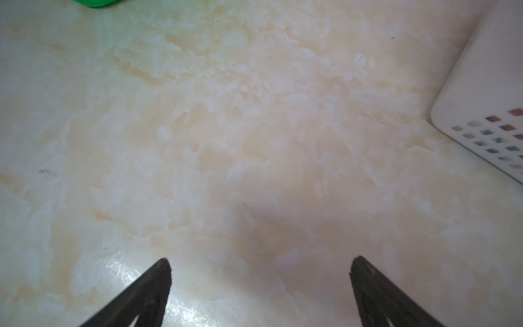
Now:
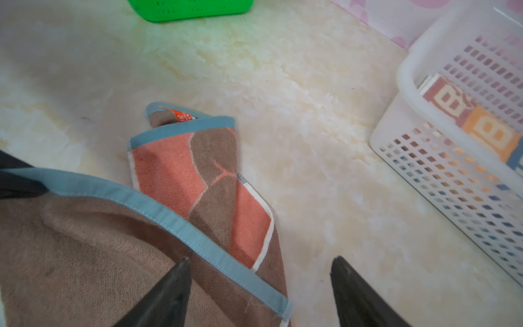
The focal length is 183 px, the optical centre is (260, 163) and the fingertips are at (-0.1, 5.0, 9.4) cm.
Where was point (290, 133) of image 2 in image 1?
[315, 130]
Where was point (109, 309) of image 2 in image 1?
out of view
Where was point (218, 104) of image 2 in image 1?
[210, 109]
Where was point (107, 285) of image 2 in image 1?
out of view
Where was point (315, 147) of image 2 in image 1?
[352, 142]
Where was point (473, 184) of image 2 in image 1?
out of view
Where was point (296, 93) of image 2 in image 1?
[312, 65]
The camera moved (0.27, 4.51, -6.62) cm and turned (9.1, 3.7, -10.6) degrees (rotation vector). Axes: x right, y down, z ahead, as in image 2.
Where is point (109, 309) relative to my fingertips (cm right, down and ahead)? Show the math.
In image 1: out of view, so can't triangulate
Depth ~ 12.9 cm
Right of the camera ~ -10.6 cm
Down from the camera ~ 9.7 cm
From the fingertips = (right, down, depth) - fingertips = (-10.6, 9.7, 12.9) - (-0.1, 5.0, 9.4) = (-10.5, 4.7, 3.5) cm
Between the fingers? no
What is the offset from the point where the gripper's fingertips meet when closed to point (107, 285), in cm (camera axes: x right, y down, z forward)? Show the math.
In image 1: out of view, so can't triangulate
Depth ~ 13.2 cm
Right of the camera ~ -11.1 cm
Down from the camera ~ 8.3 cm
From the fingertips = (right, down, depth) - fingertips = (-11.1, 8.3, 13.2) - (-0.1, 5.0, 9.4) = (-11.0, 3.3, 3.8) cm
Between the fingers? no
